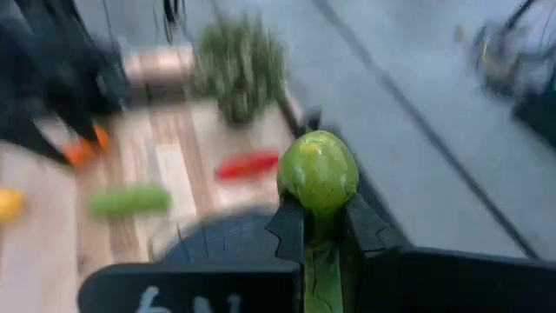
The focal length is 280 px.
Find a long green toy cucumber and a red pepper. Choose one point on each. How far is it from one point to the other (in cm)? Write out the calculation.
Long green toy cucumber: at (120, 201), depth ~ 42.5 cm
Red pepper: at (249, 164), depth ~ 50.5 cm
Offset in the image plane ~ 19.5 cm
Depth offset = 50.5 - 42.5 = 8.0 cm
Straight-line distance = sqrt(offset in the image plane**2 + depth offset**2) = sqrt(19.5**2 + 8.0**2) = 21.1 cm
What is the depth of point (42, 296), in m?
0.368
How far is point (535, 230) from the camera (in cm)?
160.2
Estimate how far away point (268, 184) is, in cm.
52.1
